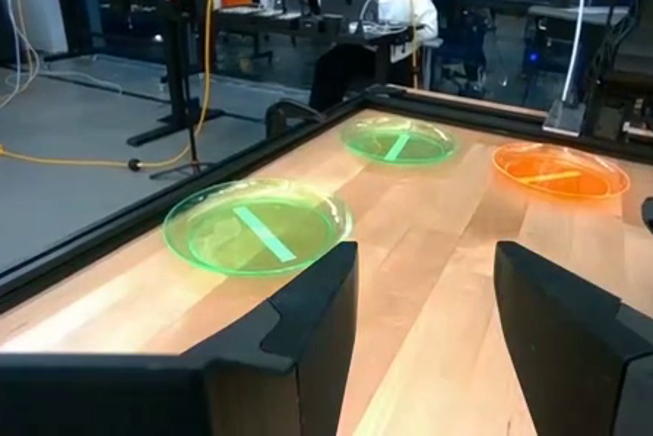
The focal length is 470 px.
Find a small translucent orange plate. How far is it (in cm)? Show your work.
Pixel: (560, 171)
Opposite edges: (494, 158), (628, 185)
Size in the image = √((628 - 494)² + (185 - 158)²) = 137 px
Actual size ≈ 16.2 cm
Depth = focal length × actual size / size in the image = 470 × 16.2 / 137 = 55.6 cm
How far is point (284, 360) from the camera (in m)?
0.057
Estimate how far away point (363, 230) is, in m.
0.436
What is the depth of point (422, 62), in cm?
256.6
